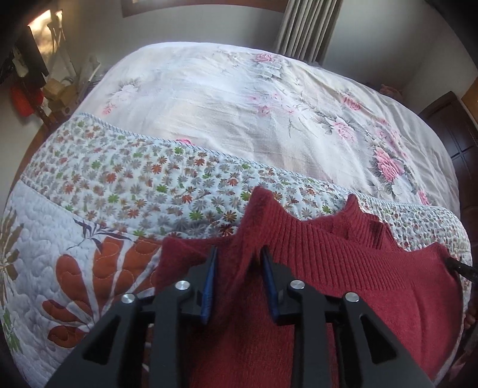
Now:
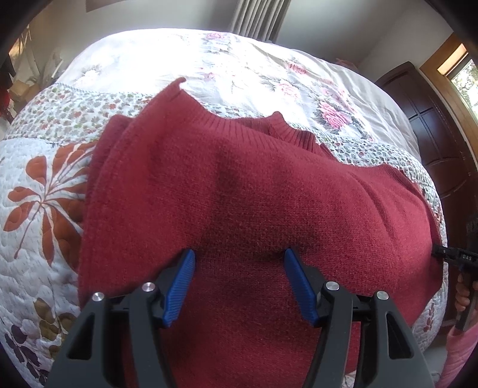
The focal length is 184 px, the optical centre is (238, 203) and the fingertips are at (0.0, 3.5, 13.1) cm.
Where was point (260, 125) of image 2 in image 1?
[341, 227]
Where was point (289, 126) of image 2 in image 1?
[363, 218]
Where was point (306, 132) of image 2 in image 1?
[379, 221]
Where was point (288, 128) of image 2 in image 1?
[362, 222]
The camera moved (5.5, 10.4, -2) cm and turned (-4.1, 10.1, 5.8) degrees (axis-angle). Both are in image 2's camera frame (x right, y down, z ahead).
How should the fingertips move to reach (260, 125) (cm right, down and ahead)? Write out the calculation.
Match in image 1: (341, 227)
Lens distortion: too large to triangulate
Estimated depth ≈ 22.0 cm
Right of the camera ≈ 2.8 cm
Down from the camera ≈ -10.0 cm
From the fingertips = (right, down, depth) − fingertips = (2.8, -10.0, 22.0) − (0.0, 3.5, 13.1) = (2.8, -13.5, 8.9) cm
If I closed now, would that point be between the fingertips? no
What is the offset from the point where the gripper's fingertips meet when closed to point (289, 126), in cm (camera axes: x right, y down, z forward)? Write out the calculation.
Match in image 1: (363, 218)
Lens distortion: too large to triangulate
Estimated depth ≈ 25.9 cm
Right of the camera ≈ 7.9 cm
Down from the camera ≈ -11.8 cm
From the fingertips = (right, down, depth) − fingertips = (7.9, -11.8, 25.9) − (0.0, 3.5, 13.1) = (7.9, -15.3, 12.8) cm
If I closed now, would that point be between the fingertips? no
